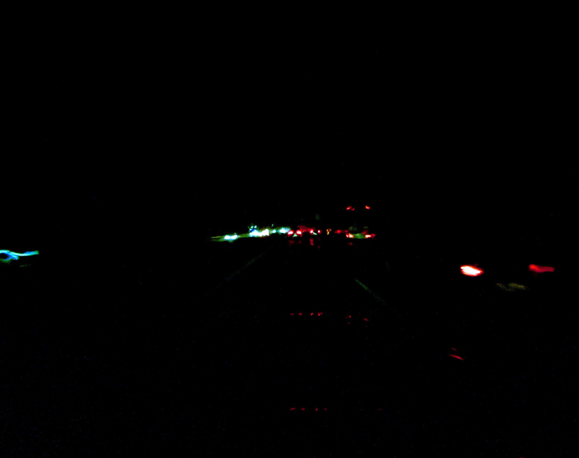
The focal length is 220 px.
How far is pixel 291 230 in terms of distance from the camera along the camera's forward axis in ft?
98.4

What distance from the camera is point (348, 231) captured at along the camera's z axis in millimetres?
25193

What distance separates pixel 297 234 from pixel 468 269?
86.3 ft

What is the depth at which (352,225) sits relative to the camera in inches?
983

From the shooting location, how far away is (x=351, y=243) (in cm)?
2488

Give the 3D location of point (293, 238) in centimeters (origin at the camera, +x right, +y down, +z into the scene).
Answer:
(-4, 140, 2992)

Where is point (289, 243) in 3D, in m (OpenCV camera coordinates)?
(-0.61, 2.13, 29.81)

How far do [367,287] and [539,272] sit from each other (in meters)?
3.24

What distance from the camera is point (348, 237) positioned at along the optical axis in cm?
2508

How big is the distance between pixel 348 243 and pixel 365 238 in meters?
1.97

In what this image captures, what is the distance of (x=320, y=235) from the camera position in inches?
1557

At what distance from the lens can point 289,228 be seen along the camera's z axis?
3017cm

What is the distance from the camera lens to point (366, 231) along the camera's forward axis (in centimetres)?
2499

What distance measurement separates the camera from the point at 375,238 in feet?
81.1

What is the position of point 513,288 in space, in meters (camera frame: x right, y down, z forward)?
(2.97, 0.81, 2.92)
